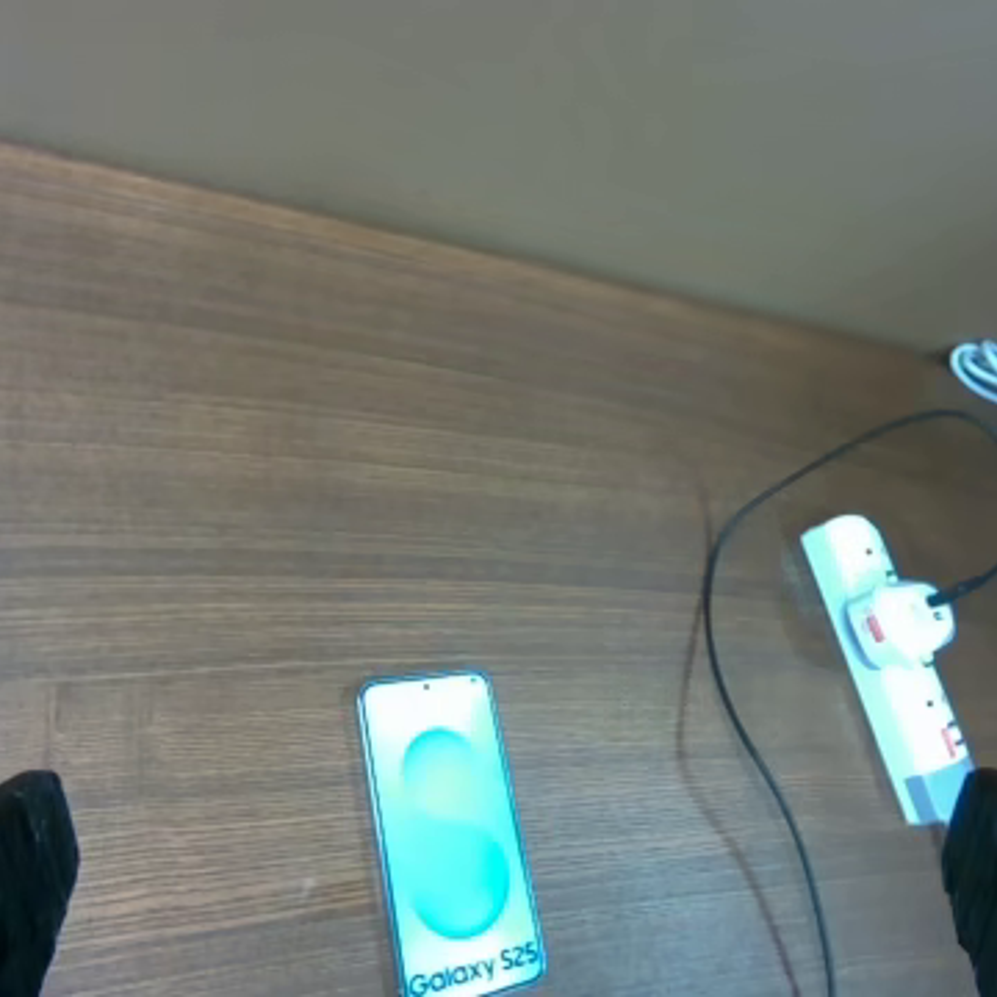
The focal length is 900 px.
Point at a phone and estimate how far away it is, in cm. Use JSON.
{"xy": [463, 912], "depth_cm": 41.0}
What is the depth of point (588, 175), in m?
0.56
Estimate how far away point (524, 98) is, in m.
0.49
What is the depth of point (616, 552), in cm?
54.9
